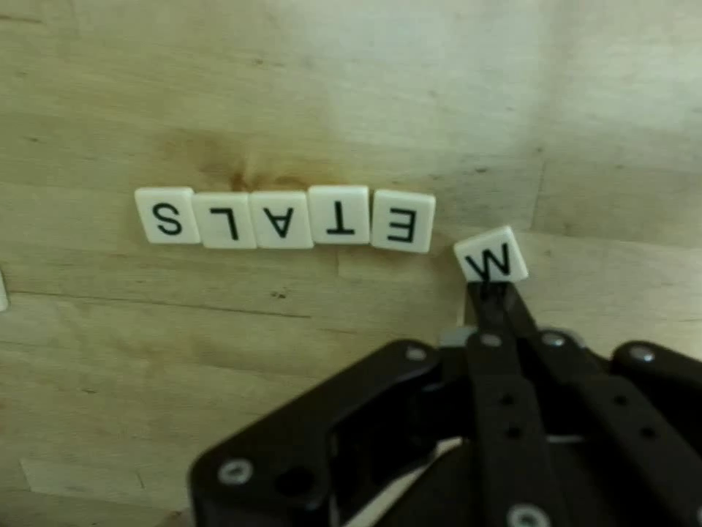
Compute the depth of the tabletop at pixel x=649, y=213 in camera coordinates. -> 154 mm from the camera.
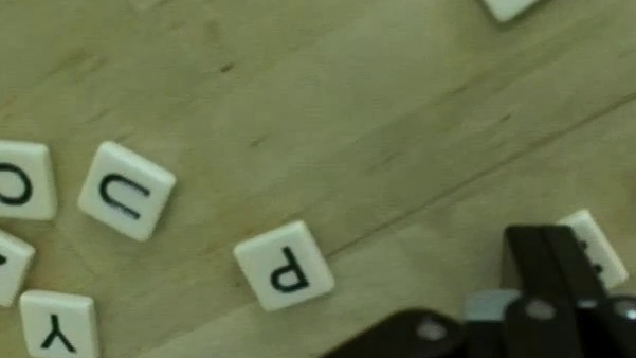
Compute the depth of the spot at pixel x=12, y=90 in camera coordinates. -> 188 mm from the camera.
